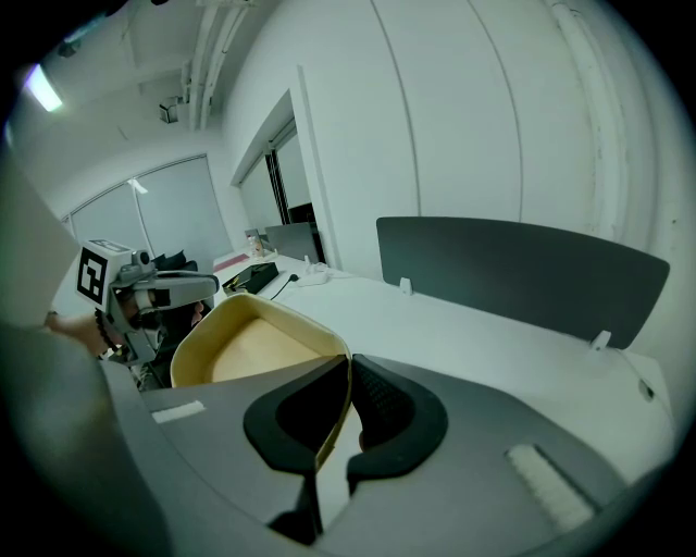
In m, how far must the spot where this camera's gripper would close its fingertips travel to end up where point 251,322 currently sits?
0.14

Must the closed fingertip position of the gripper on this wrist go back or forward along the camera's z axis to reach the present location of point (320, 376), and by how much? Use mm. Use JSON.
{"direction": "back", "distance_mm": 28}

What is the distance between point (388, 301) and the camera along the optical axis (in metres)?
0.52

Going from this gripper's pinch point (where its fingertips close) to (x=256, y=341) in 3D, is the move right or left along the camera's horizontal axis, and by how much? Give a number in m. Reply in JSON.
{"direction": "left", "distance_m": 0.101}

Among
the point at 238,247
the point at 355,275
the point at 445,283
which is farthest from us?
the point at 238,247

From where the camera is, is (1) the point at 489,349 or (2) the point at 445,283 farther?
(2) the point at 445,283

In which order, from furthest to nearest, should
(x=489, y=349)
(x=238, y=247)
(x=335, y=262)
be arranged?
(x=238, y=247), (x=335, y=262), (x=489, y=349)

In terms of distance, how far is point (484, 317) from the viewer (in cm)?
36.5

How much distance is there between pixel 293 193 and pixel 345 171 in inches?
33.20

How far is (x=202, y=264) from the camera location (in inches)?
79.73

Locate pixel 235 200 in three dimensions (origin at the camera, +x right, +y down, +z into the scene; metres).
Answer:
(-1.783, -1.174, 2.167)

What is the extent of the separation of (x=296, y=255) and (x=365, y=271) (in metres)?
0.52

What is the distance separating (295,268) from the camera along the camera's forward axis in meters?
0.97

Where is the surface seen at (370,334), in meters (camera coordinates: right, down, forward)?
(0.057, 0.156, 0.416)

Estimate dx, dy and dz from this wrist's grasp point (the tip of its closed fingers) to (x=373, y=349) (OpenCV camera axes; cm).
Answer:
(6.7, 12.6, 26.4)

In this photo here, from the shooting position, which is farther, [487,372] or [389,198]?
[389,198]

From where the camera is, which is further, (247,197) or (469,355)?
(247,197)

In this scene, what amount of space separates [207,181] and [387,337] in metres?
3.08

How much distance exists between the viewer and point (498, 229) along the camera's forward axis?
271 mm

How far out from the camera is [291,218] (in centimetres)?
145.5

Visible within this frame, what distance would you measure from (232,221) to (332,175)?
2.35m

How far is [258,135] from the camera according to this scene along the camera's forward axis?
38.64 inches

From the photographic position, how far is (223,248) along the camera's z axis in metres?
2.20

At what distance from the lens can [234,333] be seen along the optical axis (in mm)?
179

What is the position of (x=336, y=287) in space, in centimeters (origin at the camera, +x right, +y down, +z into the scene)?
(-4.9, 5.2, 66.6)

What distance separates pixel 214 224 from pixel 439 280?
2922 mm

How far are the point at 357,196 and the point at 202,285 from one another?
2.080ft
